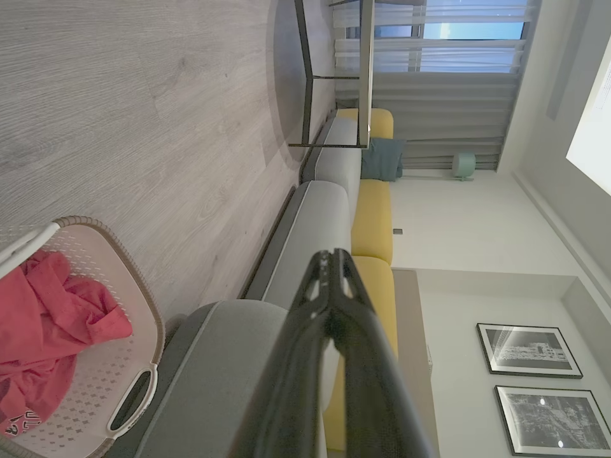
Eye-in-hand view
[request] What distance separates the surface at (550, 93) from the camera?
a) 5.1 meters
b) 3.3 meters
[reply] b
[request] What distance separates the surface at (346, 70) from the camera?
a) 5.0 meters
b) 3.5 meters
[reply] b
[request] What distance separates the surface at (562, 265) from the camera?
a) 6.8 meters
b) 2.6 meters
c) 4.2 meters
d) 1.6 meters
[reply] b
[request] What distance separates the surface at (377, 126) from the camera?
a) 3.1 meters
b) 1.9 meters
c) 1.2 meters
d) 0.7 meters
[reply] a
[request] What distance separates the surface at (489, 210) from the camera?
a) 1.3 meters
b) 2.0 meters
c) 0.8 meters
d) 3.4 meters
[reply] d
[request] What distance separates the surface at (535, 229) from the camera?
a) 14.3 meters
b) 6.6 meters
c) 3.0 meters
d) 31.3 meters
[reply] c
